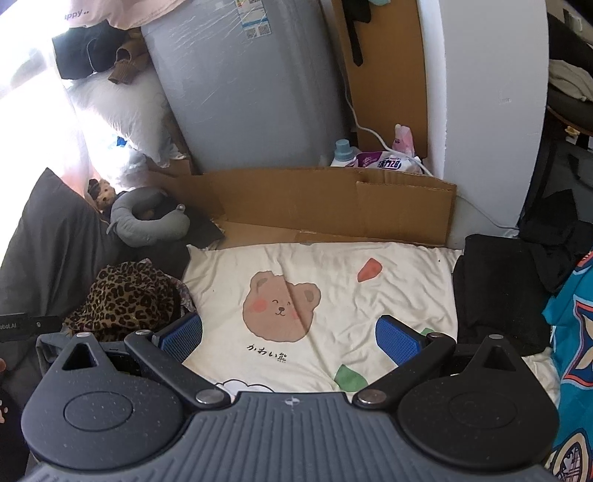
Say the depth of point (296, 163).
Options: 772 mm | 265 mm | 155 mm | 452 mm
772 mm
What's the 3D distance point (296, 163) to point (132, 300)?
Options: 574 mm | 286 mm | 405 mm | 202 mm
574 mm
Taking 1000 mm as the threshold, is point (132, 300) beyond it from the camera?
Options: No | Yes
No
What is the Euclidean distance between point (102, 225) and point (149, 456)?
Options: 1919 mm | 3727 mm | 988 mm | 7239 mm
988 mm
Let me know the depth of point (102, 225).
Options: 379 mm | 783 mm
783 mm
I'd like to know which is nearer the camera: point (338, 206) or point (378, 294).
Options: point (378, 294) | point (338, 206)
point (378, 294)
